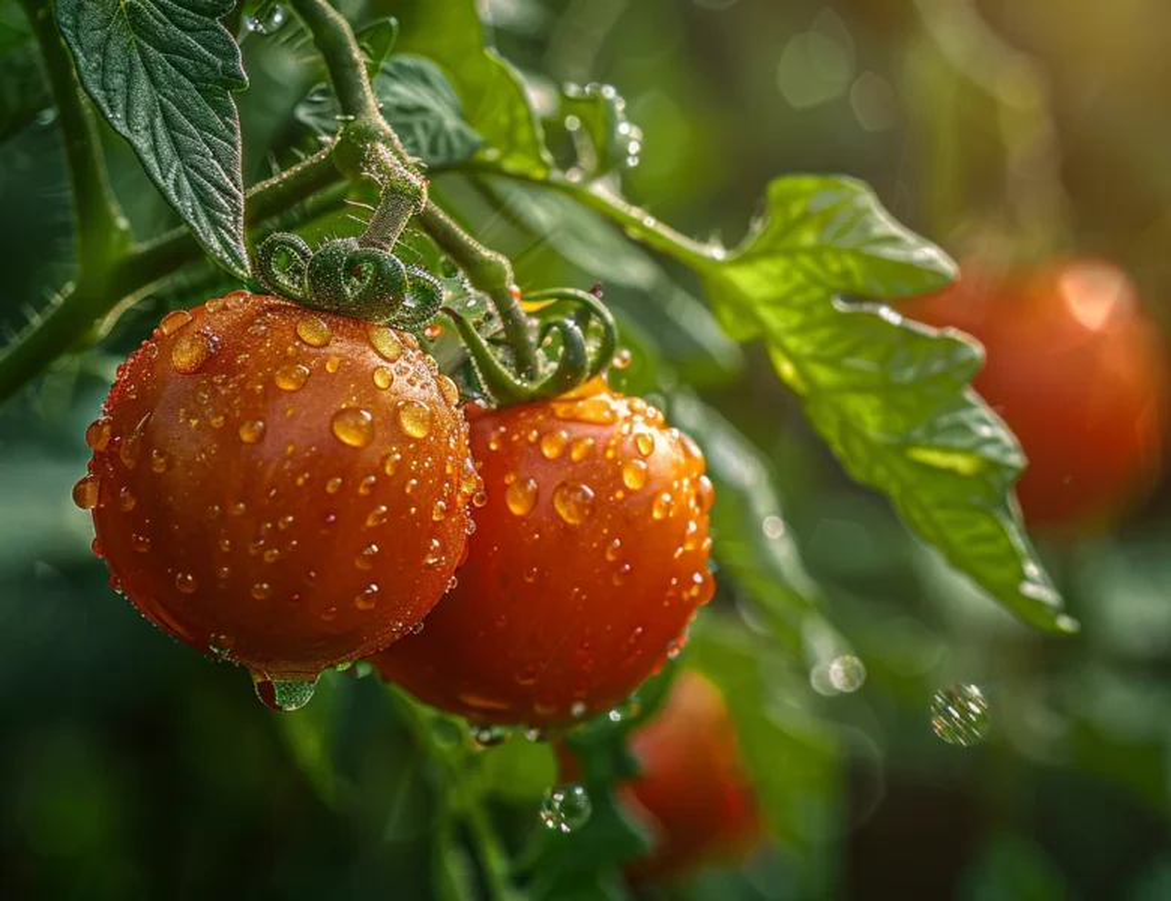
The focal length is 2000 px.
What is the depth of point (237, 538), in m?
0.21
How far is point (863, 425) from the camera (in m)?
0.28
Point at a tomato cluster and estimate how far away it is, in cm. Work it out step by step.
Pixel: (380, 517)
Edges: (87, 436), (709, 598)
Size in pixels = √((709 - 87)² + (598 - 436)²) = 643 px
True size ≈ 7.0 cm
Distance from the camera = focal length · true size / size in pixels = 2000 · 7.0 / 643 = 21.8 cm
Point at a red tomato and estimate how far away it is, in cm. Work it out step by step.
Pixel: (281, 484)
Edges: (104, 412), (458, 556)
Size in pixels = √((458 - 104)² + (556 - 412)²) = 382 px
True size ≈ 4.1 cm
Distance from the camera = focal length · true size / size in pixels = 2000 · 4.1 / 382 = 21.5 cm
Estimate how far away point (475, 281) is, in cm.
24.1
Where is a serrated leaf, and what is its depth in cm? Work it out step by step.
Pixel: (885, 376)
Edges: (772, 186), (1051, 628)
Size in pixels = √((1051 - 772)² + (628 - 186)²) = 523 px
True size ≈ 7.3 cm
Distance from the camera = focal length · true size / size in pixels = 2000 · 7.3 / 523 = 27.9 cm
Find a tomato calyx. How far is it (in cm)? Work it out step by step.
Pixel: (553, 331)
Edges: (476, 373), (613, 322)
Size in pixels = √((613 - 476)² + (373 - 322)²) = 146 px
True size ≈ 1.8 cm
Distance from the camera = focal length · true size / size in pixels = 2000 · 1.8 / 146 = 24.7 cm
